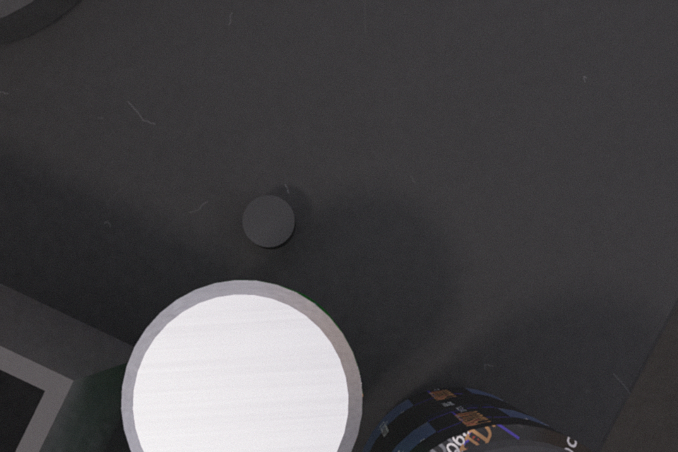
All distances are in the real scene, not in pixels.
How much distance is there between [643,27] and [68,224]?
246 millimetres

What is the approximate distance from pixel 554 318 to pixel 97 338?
17.8cm

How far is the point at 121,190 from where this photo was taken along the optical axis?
1.269ft

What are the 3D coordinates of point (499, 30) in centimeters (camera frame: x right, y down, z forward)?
(6.6, -8.0, 39.5)

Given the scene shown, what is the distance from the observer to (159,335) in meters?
0.262

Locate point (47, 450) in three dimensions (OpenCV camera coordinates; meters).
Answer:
(-0.082, 0.063, 0.272)

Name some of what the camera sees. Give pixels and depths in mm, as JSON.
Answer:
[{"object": "can", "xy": [242, 375], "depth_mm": 262}]

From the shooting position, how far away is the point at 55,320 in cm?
35.5

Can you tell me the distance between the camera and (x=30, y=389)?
0.377m

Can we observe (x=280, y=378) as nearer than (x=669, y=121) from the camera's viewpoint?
Yes

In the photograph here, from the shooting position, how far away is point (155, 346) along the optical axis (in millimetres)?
262

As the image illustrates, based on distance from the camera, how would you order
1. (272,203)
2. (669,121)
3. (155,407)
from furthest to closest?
(669,121), (272,203), (155,407)

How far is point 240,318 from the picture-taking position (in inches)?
10.34

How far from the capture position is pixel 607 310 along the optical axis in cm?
38.7

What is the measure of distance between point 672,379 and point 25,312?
950 millimetres

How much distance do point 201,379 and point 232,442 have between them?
1.9 centimetres

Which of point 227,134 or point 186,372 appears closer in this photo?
point 186,372

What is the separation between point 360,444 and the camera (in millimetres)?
381
